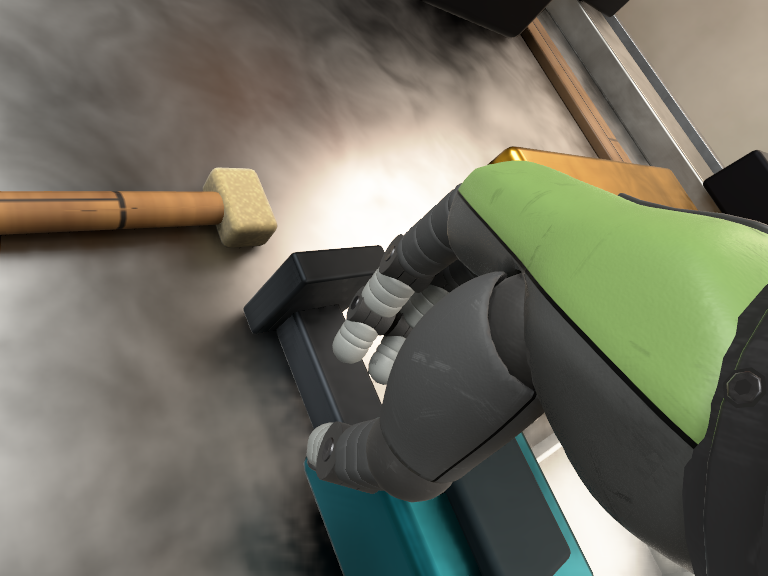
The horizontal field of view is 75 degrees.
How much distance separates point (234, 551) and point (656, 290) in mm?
183

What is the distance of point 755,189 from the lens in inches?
27.36

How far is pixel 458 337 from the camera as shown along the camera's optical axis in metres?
0.092

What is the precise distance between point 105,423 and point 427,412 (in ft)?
0.464

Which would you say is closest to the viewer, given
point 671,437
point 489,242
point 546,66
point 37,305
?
point 671,437

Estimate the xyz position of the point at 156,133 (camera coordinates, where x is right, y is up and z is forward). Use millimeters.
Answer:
(-117, 80, 259)

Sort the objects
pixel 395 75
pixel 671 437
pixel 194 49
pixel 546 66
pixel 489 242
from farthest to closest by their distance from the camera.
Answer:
pixel 546 66 > pixel 395 75 > pixel 194 49 > pixel 489 242 > pixel 671 437

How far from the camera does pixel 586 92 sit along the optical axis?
0.801 metres

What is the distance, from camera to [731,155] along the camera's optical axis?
170.4cm

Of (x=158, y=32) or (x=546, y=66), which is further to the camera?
(x=546, y=66)

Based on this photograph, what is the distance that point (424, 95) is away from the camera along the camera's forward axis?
1.507 ft

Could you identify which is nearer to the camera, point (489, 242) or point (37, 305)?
point (489, 242)

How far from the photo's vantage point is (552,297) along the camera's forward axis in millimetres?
76

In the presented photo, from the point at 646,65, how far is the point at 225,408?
1244 mm

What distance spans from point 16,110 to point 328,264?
15.3 cm

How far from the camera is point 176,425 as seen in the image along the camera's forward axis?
0.648 ft

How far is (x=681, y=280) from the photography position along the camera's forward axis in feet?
0.205

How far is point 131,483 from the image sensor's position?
0.179m

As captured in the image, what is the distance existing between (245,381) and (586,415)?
0.181 metres

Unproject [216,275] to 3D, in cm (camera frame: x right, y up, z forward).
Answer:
(-8.0, 0.6, 24.0)

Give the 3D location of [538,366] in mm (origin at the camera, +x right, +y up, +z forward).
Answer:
(24, -12, 77)

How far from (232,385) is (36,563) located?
87 mm
